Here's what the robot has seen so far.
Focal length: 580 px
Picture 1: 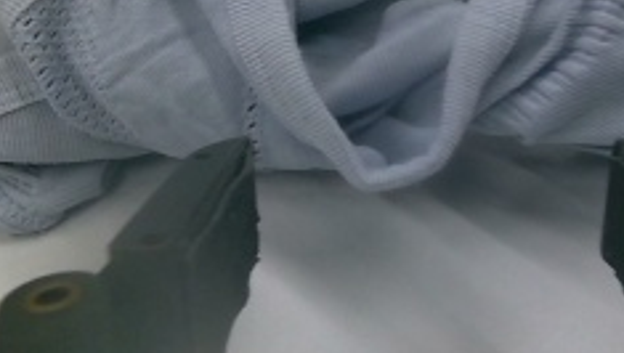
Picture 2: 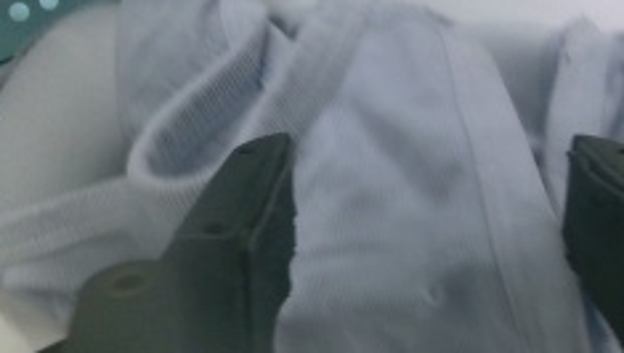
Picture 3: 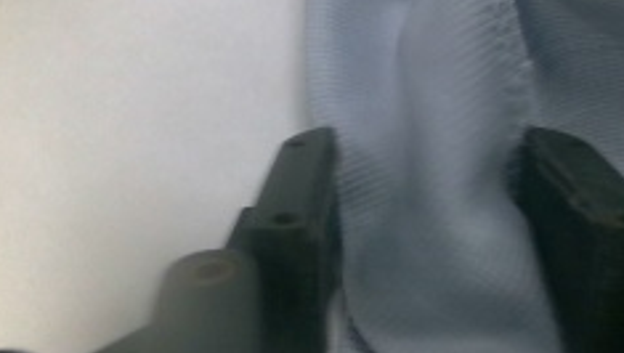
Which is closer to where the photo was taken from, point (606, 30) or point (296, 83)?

point (606, 30)

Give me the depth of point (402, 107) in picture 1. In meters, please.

0.149 m

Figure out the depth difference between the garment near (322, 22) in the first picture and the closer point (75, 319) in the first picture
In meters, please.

0.089 m

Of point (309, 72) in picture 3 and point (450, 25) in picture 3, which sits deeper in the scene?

point (309, 72) in picture 3

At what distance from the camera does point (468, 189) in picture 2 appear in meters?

0.114 m

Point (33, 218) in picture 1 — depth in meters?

0.169 m

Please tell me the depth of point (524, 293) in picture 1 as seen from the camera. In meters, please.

0.142 m

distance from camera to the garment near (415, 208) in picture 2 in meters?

0.128 m

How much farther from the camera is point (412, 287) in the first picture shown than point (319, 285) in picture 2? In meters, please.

0.040 m

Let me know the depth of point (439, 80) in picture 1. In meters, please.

0.139 m

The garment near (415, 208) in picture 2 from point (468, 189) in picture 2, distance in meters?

0.017 m

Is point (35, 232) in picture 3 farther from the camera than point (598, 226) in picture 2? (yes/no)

yes

